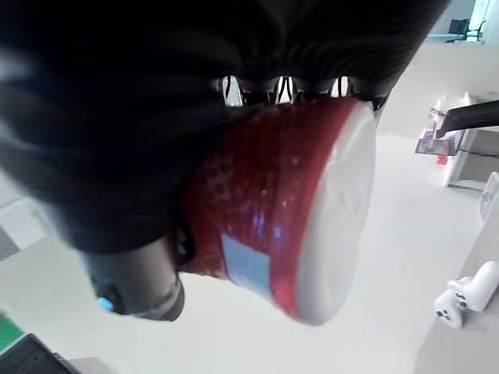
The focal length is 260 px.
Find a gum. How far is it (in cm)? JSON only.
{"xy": [284, 221], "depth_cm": 6.3}
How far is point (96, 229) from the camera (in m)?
0.060
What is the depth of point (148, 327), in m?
0.953
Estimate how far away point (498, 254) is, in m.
0.449
